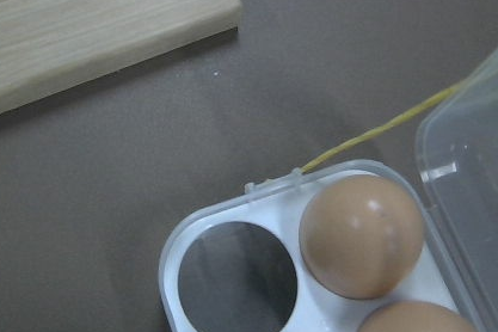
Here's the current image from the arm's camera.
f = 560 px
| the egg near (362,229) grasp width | 1.7 inches |
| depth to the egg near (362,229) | 7.1 inches |
